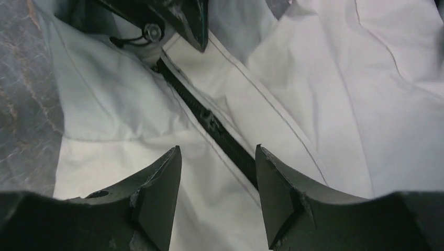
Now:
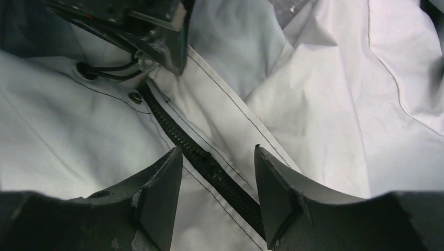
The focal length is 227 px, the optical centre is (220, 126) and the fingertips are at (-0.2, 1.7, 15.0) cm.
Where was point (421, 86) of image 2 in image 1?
[424, 56]
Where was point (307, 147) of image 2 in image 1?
[296, 98]
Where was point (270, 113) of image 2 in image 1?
[264, 71]
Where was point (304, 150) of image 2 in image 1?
[294, 99]
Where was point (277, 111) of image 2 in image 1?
[269, 69]
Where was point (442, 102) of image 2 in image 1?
out of view
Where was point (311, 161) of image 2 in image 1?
[302, 110]
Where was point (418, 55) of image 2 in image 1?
[418, 26]
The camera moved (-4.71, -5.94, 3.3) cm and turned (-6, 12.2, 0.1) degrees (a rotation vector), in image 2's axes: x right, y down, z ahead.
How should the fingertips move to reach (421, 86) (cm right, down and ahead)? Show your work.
Match in image 1: (424, 56)
Lens distortion: small
With the camera's turn undone = (424, 56) rotated by (6, -12.2, -0.1) degrees = (355, 41)
Shift in x = 355 - 421 = -66 px
Pixels from centre = 355 - 220 = 135 px
Depth = (focal length * move right - pixels from centre * move ahead) / shift = (227 * (-4.71) - 135 * 3.3) / (-66) = (-1069.17 - 445.5) / (-66) = -1514.67 / (-66) = 22.9 cm
Right of the camera = (x - centre x) * depth / focal length = (421 - 220) * 22.9 / 227 = 20.3 cm
Down from the camera = (y - centre y) * depth / focal length = (86 - 126) * 22.9 / 227 = -4.0 cm
From the fingertips = (right, down, depth) - fingertips = (20.3, -4.0, 22.9) - (-0.2, 1.7, 15.0) = (20.5, -5.7, 7.9) cm
If I closed now, would that point be between the fingertips? no
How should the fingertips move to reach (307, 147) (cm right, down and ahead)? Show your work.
Match in image 1: (296, 98)
Lens distortion: small
With the camera's turn undone = (296, 98) rotated by (6, -12.2, -0.1) degrees = (246, 75)
Shift in y = 75 - 147 = -72 px
Pixels from centre = 75 - 126 = -51 px
Depth = (focal length * move down - pixels from centre * move ahead) / shift = (227 * (-5.94) - (-51) * 3.3) / (-72) = (-1348.38 - (-168.3)) / (-72) = -1180.08 / (-72) = 16.4 cm
Right of the camera = (x - centre x) * depth / focal length = (307 - 220) * 16.4 / 227 = 6.3 cm
Down from the camera = (y - centre y) * depth / focal length = (147 - 126) * 16.4 / 227 = 1.5 cm
From the fingertips = (right, down, depth) - fingertips = (6.3, 1.5, 16.4) - (-0.2, 1.7, 15.0) = (6.5, -0.2, 1.4) cm
If I closed now, would that point be between the fingertips? no
